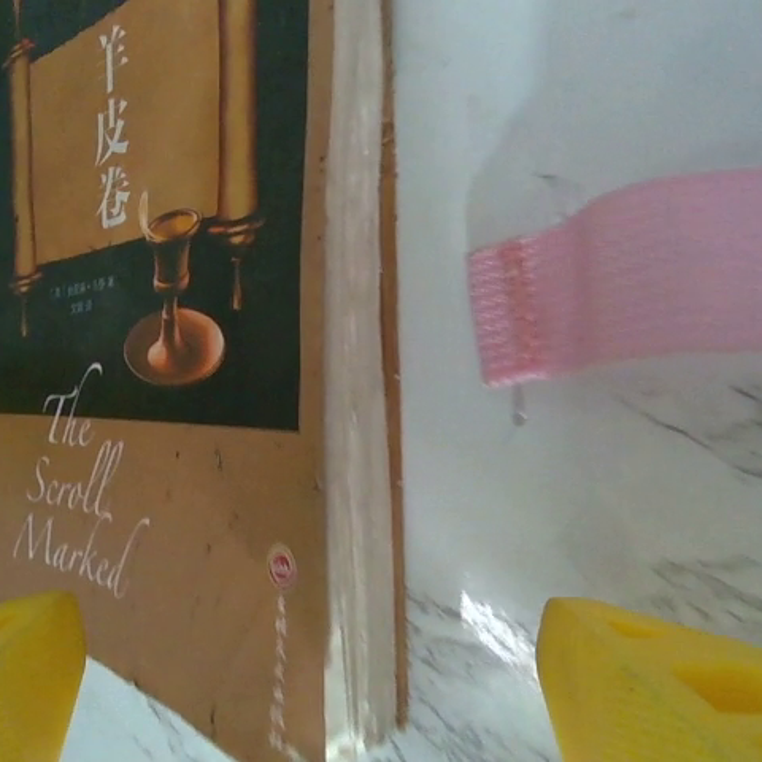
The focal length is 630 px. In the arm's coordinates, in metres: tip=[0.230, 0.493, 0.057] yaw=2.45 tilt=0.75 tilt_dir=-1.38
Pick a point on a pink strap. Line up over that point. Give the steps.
Pink strap: pixel (642, 278)
Going straight down, the gripper lands at: (429, 568)
Offset right in the image ≈ 0.039 m
Offset up in the image ≈ 0.055 m
Image right, in the arm's axes = (cos(yaw), sin(yaw)) = (cos(2.45), sin(2.45)) = (-0.770, 0.638)
Image up, in the arm's axes = (-sin(yaw), cos(yaw)) = (-0.638, -0.770)
Move = offset right * image right + offset up * image up = 0.039 * (-0.770, 0.638) + 0.055 * (-0.638, -0.770) = (-0.065, -0.017) m
Target = tip + move = (0.230, 0.493) + (-0.065, -0.017) = (0.165, 0.476) m
Distance to move = sqrt((-0.065)^2 + (-0.017)^2) = 0.067 m
Lined up already (within 0.02 m)? 0.067 >= 0.02, so no
